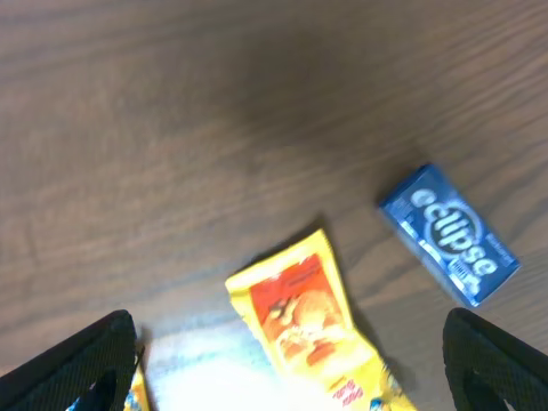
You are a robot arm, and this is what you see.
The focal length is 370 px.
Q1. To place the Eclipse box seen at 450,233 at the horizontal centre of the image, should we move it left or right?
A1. left

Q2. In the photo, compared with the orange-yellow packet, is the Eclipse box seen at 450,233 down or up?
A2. up

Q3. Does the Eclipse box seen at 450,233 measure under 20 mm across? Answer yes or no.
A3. No

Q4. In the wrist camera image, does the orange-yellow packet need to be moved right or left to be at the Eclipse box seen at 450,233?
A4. right

